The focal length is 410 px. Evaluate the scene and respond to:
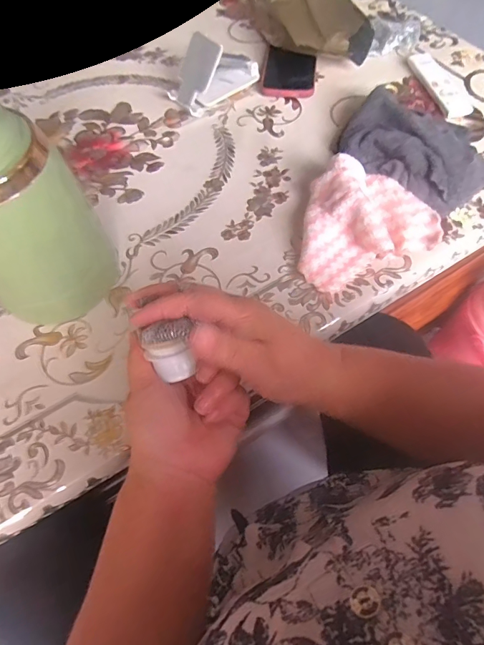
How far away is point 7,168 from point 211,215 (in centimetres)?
23.5

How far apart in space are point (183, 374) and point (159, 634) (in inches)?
6.42

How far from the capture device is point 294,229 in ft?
1.613

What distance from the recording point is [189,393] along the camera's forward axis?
1.041 feet

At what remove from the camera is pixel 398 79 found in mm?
623

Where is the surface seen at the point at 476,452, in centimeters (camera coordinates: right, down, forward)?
(17.8, 9.8, 30.8)

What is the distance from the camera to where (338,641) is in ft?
0.620

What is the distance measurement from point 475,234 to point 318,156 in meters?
0.220

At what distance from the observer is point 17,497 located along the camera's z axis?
357mm

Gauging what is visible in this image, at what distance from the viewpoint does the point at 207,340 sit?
24.2 cm

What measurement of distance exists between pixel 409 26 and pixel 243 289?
55.6 cm

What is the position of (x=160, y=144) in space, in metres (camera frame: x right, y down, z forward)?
(-0.114, -0.249, 0.570)

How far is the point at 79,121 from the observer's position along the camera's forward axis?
599mm

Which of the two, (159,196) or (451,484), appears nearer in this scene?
(451,484)

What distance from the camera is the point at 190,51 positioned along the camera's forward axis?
570mm

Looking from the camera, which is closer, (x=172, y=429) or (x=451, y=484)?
(x=451, y=484)

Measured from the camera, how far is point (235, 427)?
1.035 feet

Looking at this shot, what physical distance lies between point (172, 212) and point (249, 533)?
369mm

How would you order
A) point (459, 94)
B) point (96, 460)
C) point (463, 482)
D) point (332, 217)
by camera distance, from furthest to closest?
point (459, 94) > point (332, 217) > point (96, 460) > point (463, 482)

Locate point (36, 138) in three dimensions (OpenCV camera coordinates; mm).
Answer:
(-167, -149, 329)

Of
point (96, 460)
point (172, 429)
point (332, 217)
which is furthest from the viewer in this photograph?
point (332, 217)

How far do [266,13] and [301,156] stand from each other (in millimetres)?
303

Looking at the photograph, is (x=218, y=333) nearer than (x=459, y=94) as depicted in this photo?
Yes
